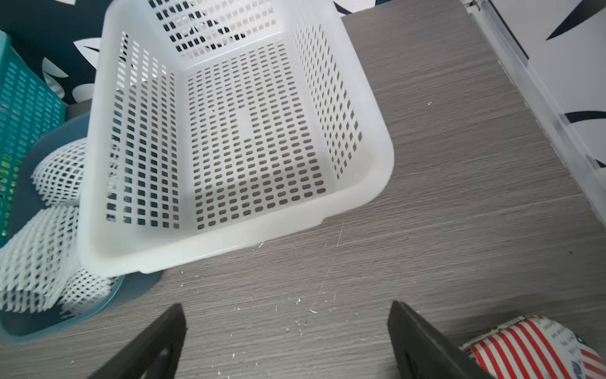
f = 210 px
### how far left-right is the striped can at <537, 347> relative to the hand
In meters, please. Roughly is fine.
0.19 m to the right.

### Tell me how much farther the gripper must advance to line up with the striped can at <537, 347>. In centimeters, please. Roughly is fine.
3 cm.

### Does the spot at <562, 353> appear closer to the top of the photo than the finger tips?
No.

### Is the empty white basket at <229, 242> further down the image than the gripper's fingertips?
No.

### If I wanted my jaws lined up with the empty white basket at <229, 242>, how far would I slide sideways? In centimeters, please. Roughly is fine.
5 cm to the left.

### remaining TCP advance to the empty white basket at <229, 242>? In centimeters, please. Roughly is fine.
6 cm.

